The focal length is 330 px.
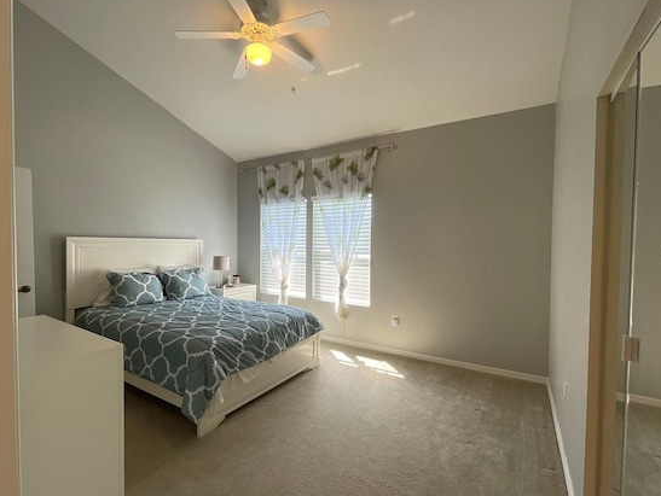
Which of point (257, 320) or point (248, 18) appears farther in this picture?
point (257, 320)

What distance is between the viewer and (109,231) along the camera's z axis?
11.7 ft

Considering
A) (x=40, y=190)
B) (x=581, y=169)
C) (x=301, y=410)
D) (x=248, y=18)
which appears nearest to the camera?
(x=581, y=169)

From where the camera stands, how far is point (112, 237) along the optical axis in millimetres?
3575

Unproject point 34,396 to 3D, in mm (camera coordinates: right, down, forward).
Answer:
(-917, 461, 977)

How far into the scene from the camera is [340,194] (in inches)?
162

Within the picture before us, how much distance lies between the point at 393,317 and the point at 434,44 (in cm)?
269

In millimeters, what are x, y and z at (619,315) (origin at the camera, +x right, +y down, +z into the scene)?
(1170, 277, 1367)

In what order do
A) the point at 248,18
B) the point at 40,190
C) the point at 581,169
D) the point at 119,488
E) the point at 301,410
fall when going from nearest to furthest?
1. the point at 119,488
2. the point at 581,169
3. the point at 248,18
4. the point at 301,410
5. the point at 40,190

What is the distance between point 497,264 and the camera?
3289mm

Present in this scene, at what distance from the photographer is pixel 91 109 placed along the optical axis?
3414 mm

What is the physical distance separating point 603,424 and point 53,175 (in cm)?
449

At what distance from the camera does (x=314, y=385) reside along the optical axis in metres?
2.98

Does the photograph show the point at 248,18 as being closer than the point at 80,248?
Yes

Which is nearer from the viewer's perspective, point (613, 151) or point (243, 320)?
point (613, 151)

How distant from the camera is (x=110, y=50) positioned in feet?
10.7

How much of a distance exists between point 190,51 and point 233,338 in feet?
8.61

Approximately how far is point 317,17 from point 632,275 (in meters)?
2.05

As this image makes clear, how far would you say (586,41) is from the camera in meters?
1.70

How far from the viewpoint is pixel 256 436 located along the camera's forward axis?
2.17 m

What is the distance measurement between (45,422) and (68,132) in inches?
130

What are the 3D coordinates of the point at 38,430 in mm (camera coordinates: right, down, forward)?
(-921, 575, 992)

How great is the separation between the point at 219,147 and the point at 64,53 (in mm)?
1905
